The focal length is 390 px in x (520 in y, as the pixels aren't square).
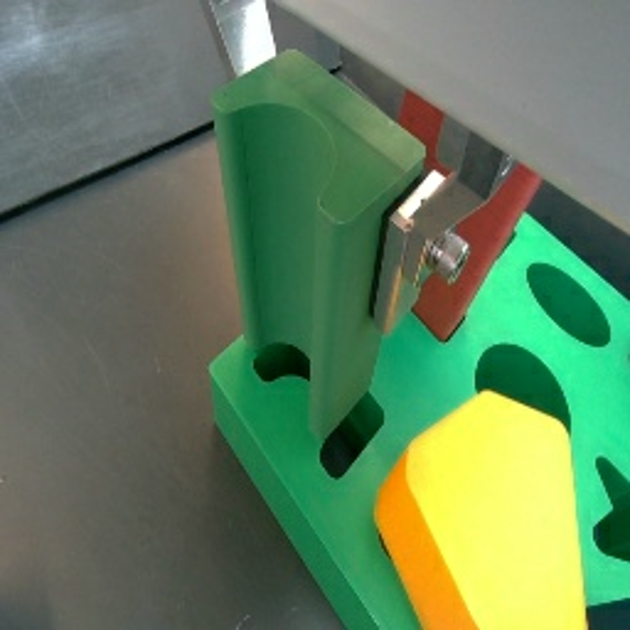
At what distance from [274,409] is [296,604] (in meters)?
0.078

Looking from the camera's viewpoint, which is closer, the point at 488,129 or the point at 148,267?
the point at 488,129

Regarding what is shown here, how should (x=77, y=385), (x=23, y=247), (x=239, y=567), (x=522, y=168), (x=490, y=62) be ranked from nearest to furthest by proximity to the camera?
1. (x=490, y=62)
2. (x=522, y=168)
3. (x=239, y=567)
4. (x=77, y=385)
5. (x=23, y=247)

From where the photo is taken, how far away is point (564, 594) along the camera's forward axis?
0.116 metres

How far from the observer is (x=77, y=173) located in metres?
0.294

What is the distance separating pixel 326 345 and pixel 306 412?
0.203 feet

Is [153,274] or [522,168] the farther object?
[153,274]

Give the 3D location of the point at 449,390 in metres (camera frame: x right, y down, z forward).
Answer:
(0.075, 0.030, 0.203)

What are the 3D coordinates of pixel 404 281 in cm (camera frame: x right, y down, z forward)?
(3.1, -0.8, 12.3)

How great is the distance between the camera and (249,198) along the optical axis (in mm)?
148

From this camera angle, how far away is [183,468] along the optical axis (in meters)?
0.217

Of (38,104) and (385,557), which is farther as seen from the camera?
(38,104)

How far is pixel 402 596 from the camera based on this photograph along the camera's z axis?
15.6 centimetres

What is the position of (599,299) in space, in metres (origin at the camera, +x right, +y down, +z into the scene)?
(0.190, -0.008, 0.248)

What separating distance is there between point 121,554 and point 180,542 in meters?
0.029

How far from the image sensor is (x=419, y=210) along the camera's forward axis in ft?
0.348

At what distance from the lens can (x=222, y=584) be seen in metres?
0.195

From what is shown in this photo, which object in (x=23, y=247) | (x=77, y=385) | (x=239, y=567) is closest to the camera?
(x=239, y=567)

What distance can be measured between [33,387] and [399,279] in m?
0.224

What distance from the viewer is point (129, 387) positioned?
23.4 centimetres

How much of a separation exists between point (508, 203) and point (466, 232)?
0.91 inches

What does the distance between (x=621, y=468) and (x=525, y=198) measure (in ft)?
0.416

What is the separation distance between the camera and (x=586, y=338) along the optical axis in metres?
0.254
